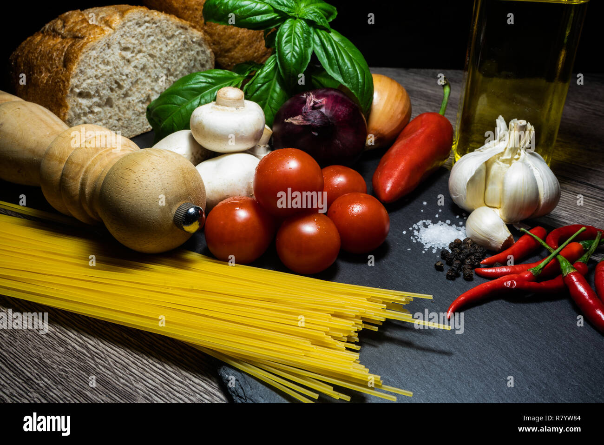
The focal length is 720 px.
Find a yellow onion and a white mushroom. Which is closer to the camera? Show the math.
Yellow onion: pixel (387, 112), depth: about 50.5 cm
White mushroom: pixel (228, 122), depth: about 43.5 cm
Comparison: 43.5 < 50.5
Closer to the camera: white mushroom
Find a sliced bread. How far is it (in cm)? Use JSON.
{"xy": [107, 64], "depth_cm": 51.3}
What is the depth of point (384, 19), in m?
0.631
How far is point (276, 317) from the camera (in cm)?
36.4
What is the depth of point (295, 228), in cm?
39.9
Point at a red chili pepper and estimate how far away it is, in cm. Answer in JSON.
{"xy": [500, 282], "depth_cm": 39.1}
